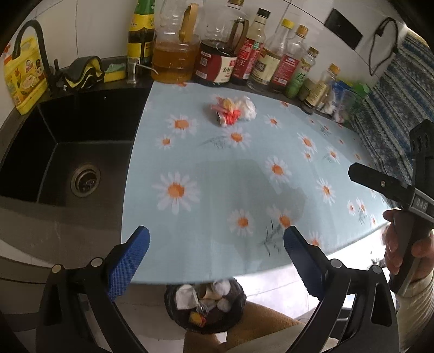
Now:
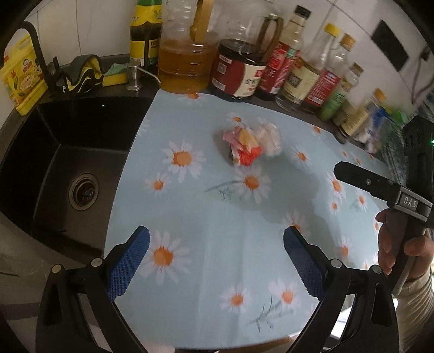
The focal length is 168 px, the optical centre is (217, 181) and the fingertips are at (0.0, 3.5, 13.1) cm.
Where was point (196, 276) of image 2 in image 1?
[205, 205]
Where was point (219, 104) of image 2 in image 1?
[203, 89]
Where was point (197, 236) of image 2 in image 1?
[202, 173]
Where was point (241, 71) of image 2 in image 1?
[219, 62]
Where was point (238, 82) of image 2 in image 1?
[217, 71]
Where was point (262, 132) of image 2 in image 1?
[239, 103]
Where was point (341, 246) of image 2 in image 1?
[321, 185]
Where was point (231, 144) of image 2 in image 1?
[218, 110]
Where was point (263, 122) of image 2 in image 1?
[239, 97]
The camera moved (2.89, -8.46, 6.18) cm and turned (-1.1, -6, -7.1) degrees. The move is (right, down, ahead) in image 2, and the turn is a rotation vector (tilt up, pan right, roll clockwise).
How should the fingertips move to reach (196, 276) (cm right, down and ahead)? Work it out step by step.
Match in image 1: (205, 205)
Lens distortion: too large to triangulate
Estimated depth ~ 17.2 cm
Right of the camera ~ -2.5 cm
Down from the camera ~ 11.0 cm
Offset = (right, down, depth) - fingertips = (-2.5, 11.0, 17.2) - (0.0, 3.5, 13.1) = (-2.5, 7.5, 4.1) cm
Is that point where the fingertips would close? no
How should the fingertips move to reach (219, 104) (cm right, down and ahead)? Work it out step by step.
Match in image 1: (203, 89)
Lens distortion: too large to triangulate
Estimated depth ~ 30.7 cm
Right of the camera ~ 0.3 cm
Down from the camera ~ -15.2 cm
Offset = (right, down, depth) - fingertips = (0.3, -15.2, 30.7) - (0.0, 3.5, 13.1) = (0.3, -18.7, 17.6) cm
Is that point where the fingertips would close? no
